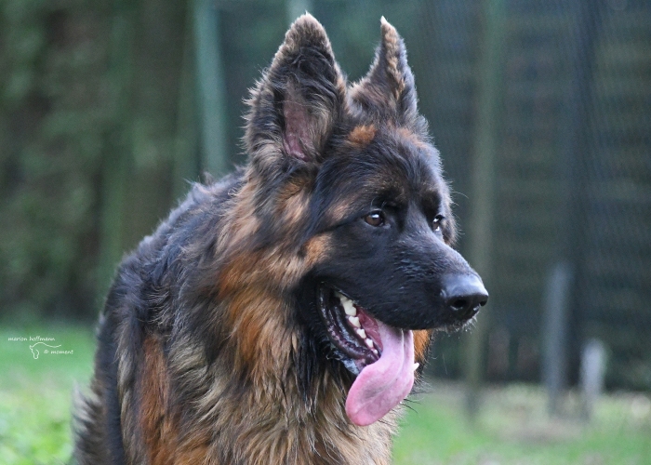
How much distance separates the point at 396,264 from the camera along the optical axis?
345cm

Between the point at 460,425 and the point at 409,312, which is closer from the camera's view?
the point at 409,312

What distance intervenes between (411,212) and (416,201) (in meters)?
0.06

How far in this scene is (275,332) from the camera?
11.7 feet

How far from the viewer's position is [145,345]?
3832mm

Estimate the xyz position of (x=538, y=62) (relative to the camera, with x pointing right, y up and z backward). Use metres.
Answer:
(2.19, 1.75, -8.64)

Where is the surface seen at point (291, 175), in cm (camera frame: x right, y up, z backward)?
(-15, 25, -362)

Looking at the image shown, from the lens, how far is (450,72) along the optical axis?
8.75 m

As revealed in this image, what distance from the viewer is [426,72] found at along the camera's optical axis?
8711mm

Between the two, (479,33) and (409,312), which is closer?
(409,312)

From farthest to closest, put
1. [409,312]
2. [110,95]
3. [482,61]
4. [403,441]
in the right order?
[110,95]
[482,61]
[403,441]
[409,312]

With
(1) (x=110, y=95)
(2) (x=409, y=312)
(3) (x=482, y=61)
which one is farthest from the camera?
(1) (x=110, y=95)

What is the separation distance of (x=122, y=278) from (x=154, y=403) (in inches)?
32.9

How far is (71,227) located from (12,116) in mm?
2373

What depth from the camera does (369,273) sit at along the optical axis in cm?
347

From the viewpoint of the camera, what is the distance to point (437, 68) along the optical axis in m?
8.76

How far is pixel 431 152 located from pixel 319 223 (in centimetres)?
72

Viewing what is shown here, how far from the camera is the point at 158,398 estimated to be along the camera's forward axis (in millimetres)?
3672

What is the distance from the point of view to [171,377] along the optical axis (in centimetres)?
366

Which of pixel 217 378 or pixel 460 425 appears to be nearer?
pixel 217 378

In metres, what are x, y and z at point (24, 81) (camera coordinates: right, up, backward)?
(-4.92, 2.47, -13.69)

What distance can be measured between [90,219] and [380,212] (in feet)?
34.6

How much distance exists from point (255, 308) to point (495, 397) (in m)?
6.32
